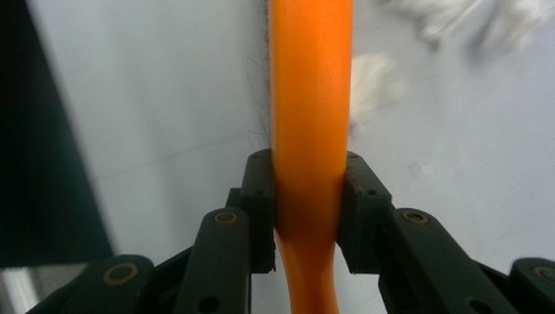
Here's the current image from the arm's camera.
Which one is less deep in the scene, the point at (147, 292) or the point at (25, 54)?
I'd say the point at (147, 292).
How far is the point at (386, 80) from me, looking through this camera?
15 cm, roughly.
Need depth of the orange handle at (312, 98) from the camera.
Close to 8 cm.
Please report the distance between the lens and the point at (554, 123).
It's 14 cm away.
